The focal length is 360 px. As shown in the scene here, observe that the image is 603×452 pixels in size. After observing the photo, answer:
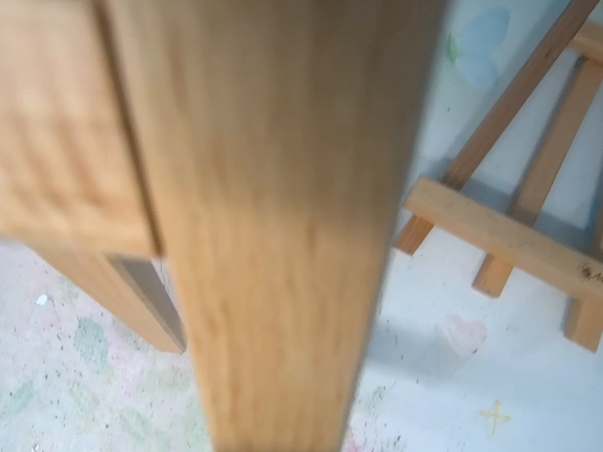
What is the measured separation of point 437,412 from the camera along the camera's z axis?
313mm

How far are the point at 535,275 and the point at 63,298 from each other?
427 millimetres

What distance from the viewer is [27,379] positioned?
12.19 inches

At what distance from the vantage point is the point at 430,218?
1.055 ft

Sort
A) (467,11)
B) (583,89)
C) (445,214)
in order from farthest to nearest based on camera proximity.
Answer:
(467,11) > (583,89) > (445,214)

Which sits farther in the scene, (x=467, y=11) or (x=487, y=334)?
(x=467, y=11)

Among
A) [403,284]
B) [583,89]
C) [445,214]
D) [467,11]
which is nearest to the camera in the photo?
[445,214]

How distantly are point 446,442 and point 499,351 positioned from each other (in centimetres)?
8.7

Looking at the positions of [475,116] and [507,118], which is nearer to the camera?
[507,118]

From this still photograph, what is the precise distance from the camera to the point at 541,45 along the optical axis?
36.3cm

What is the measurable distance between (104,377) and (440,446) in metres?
0.31

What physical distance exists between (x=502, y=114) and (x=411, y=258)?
14.0 centimetres

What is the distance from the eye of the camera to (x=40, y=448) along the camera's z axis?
295 millimetres

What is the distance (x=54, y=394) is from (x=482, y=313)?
0.40 metres

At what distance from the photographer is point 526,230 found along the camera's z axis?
0.30 m

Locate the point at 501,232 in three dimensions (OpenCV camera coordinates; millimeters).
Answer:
(154, 7, 303)

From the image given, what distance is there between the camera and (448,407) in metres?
0.31

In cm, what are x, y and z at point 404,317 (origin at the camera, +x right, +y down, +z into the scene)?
(9.1, 7.8, 33.2)

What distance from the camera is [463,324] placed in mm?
332

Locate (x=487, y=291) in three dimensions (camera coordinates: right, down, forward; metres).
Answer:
(0.159, 0.055, 0.328)

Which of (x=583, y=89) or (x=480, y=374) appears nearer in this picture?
(x=480, y=374)

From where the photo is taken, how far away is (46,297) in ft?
1.08

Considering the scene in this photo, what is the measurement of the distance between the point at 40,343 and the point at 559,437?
470mm
